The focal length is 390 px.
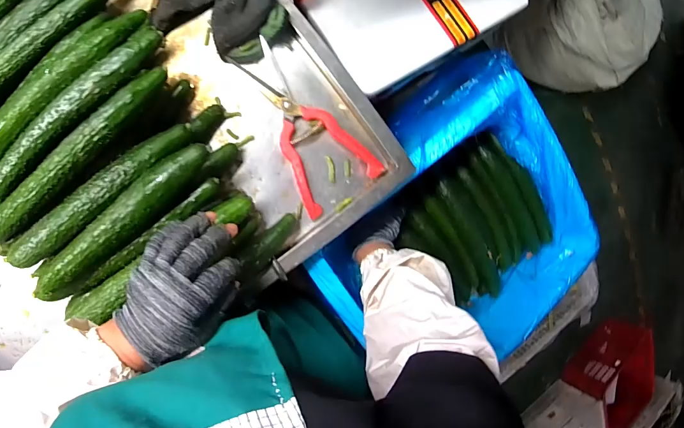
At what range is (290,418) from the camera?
0.214 metres

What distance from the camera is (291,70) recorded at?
0.445m

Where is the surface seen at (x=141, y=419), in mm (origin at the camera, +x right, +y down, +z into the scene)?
(-121, 141, 207)

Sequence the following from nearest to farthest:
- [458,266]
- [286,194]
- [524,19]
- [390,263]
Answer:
[286,194]
[390,263]
[458,266]
[524,19]

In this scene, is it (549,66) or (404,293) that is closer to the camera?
(404,293)

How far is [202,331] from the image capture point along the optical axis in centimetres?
31.3

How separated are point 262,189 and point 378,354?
0.235 m

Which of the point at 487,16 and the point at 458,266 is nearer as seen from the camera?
the point at 487,16

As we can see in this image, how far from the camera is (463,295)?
28.60 inches

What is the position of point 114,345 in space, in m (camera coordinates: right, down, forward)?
(-0.187, 0.121, 0.283)

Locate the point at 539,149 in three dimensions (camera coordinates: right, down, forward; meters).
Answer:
(0.343, -0.096, 0.609)

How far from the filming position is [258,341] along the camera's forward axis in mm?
281

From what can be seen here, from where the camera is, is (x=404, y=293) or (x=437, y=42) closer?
(x=404, y=293)

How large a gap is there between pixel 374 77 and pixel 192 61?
247 mm

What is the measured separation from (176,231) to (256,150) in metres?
0.166

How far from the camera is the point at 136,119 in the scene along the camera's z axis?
0.338 metres

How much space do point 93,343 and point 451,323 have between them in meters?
0.353

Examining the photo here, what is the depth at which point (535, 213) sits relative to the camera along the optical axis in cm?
69.7

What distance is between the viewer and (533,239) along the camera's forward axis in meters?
0.719

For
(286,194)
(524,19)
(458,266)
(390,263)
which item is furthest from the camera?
(524,19)

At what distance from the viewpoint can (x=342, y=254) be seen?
1.969ft

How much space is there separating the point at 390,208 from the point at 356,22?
290 mm

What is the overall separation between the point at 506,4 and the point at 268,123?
459 millimetres
